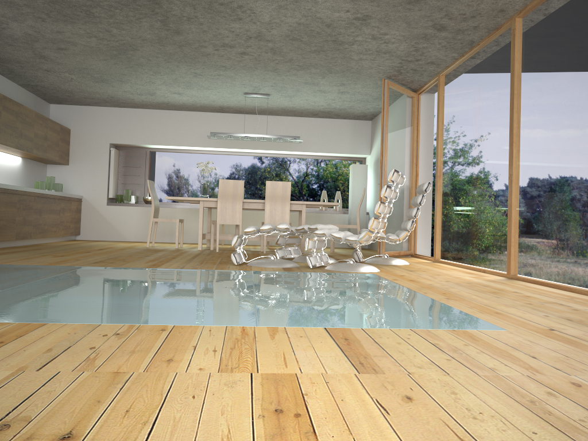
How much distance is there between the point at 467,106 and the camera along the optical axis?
5.79m

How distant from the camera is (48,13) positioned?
16.7 feet

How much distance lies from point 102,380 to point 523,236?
403 cm

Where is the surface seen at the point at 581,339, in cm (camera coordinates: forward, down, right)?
(212, 56, 120)

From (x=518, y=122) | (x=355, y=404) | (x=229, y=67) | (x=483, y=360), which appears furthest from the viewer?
(x=229, y=67)

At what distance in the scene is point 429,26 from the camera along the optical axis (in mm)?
5095

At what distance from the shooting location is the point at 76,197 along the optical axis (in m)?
8.94

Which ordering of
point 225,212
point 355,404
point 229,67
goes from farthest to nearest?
point 225,212 > point 229,67 > point 355,404

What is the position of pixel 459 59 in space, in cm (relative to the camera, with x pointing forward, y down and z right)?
(601, -172, 195)

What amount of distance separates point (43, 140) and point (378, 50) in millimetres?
5488

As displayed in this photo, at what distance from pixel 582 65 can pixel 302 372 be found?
3.46 metres

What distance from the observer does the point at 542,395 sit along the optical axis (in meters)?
1.37

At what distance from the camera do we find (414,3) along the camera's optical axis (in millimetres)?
4567

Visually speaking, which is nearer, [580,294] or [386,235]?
[580,294]

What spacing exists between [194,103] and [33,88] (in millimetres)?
2547

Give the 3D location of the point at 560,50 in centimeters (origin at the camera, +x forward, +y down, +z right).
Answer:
(405, -123, 212)

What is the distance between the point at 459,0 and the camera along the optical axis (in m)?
4.49

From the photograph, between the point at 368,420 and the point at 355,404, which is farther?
the point at 355,404

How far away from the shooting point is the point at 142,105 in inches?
361

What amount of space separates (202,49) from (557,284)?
4.46 m

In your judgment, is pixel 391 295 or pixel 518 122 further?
pixel 518 122

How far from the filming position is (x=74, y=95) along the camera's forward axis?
851 cm

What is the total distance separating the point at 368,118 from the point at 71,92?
17.0 ft
